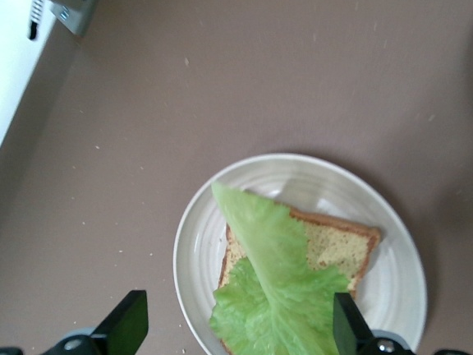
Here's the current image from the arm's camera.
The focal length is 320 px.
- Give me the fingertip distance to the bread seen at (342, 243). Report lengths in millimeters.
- The Euclidean distance from the gripper fingertips to the bread seen at (342, 243) is 88 mm.
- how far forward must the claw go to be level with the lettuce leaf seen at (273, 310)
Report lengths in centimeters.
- Measured along the approach axis, the fingertips are short of the lettuce leaf seen at (273, 310) by 4.9 cm.
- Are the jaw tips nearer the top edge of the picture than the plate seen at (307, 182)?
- No.
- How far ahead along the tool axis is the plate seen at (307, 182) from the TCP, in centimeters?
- The along-axis distance from the fingertips to the plate seen at (307, 182) works out to 7.8 cm.
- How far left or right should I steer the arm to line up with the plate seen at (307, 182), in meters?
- Seen from the wrist camera, the plate seen at (307, 182) is offset from the fingertips by 0.043 m right.
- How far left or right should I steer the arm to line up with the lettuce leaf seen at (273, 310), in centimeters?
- The TCP must translate sideways to align with the lettuce leaf seen at (273, 310), by 1.7 cm right.
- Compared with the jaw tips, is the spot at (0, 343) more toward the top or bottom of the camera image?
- The spot at (0, 343) is nearer the bottom of the camera image than the jaw tips.
